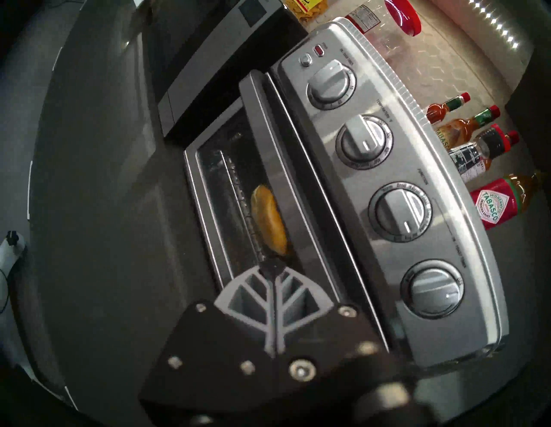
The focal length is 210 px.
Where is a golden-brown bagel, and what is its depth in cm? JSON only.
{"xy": [266, 217], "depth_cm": 27.4}
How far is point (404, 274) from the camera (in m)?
0.163
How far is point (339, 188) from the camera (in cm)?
19.8
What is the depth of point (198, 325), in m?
0.066
